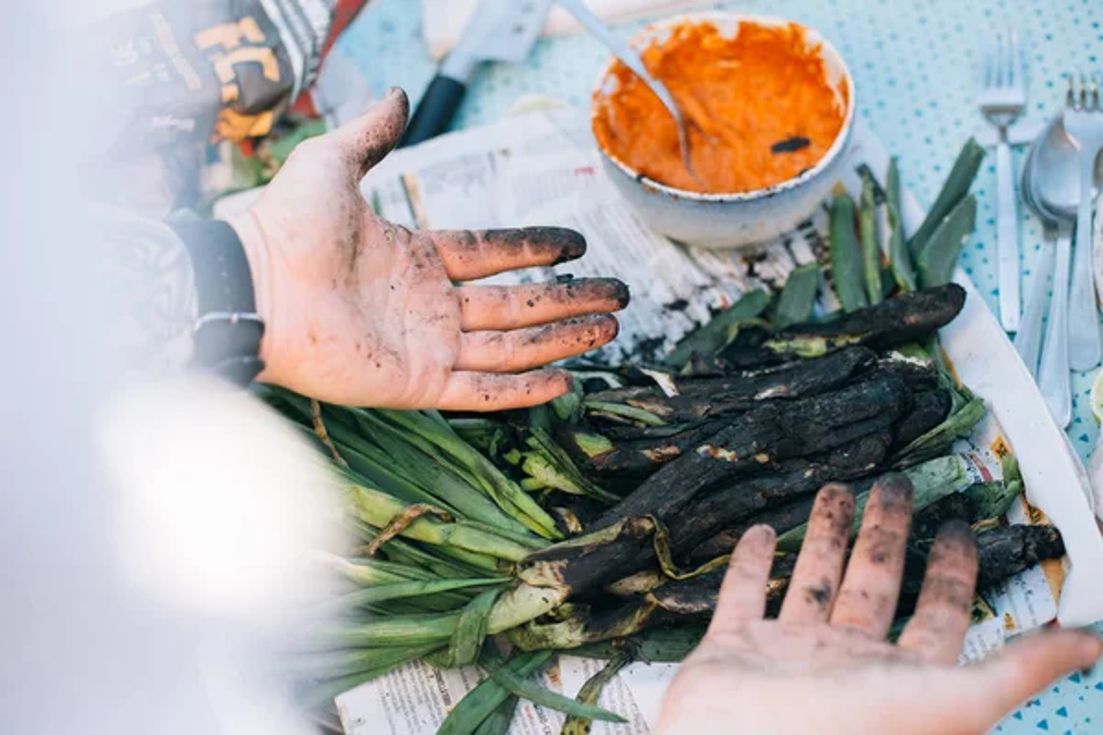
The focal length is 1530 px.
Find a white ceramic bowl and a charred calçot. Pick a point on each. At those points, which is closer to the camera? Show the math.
White ceramic bowl: pixel (736, 206), depth ≈ 78.0 cm
Charred calçot: pixel (727, 463), depth ≈ 70.1 cm
Depths: 70.1 < 78.0
Closer to the camera: charred calçot
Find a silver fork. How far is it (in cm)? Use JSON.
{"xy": [1002, 114], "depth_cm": 85.4}
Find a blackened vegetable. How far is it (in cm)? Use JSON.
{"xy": [763, 443], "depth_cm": 70.5}
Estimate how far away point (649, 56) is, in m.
0.850
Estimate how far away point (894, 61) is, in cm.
90.4
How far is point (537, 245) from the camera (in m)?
0.734
